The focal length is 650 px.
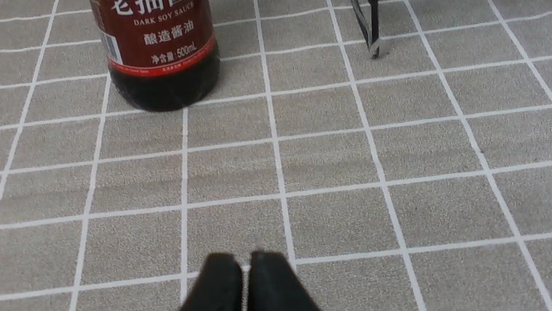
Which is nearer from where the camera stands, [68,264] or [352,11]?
[68,264]

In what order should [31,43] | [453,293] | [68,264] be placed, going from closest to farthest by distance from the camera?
[453,293] → [68,264] → [31,43]

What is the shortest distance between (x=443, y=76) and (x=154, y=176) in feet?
0.55

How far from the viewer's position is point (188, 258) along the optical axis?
0.29 metres

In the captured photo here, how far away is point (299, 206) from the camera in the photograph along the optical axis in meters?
0.31

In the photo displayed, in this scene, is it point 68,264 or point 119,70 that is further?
point 119,70

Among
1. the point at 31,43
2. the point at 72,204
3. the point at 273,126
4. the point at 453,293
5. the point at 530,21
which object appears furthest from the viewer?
the point at 31,43

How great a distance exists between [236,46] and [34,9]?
6.47 inches

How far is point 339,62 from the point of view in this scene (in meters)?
0.39

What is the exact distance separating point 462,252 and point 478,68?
0.13 meters

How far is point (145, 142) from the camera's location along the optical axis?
352mm

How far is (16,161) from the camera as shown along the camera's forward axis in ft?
1.14

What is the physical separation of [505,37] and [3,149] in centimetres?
29.3

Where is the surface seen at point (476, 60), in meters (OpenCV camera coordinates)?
(0.113, -0.054, 0.378)

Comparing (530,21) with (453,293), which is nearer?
(453,293)

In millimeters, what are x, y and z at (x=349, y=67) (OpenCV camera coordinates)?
(43, -51, 384)

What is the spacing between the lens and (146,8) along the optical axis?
12.59 inches

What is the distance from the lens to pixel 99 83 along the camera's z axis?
0.39 metres

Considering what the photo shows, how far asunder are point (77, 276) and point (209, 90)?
0.14 meters

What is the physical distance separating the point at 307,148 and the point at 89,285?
127mm

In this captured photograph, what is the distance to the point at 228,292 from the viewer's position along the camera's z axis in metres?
0.10

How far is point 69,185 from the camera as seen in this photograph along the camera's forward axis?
33.3 centimetres

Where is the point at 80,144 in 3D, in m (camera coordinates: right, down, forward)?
(-0.107, -0.006, 0.354)
